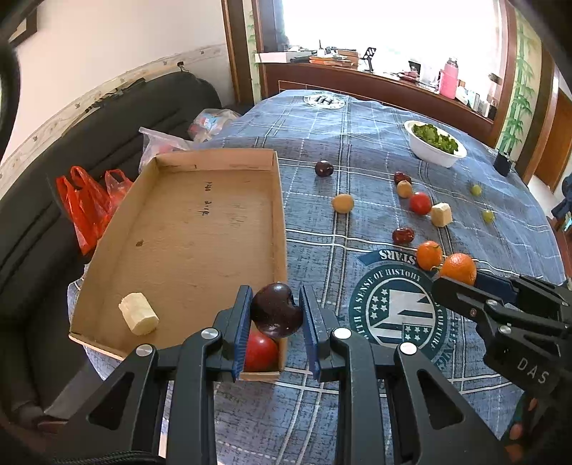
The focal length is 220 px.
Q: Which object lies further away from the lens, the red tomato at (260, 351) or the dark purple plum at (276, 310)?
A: the red tomato
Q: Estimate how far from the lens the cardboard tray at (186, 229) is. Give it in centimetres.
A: 25.6 centimetres
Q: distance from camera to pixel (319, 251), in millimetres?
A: 240 millimetres
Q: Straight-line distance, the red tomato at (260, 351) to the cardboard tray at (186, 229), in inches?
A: 6.8 inches
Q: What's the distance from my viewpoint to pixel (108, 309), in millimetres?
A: 181 millimetres
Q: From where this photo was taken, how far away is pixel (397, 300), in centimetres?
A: 19.4 centimetres
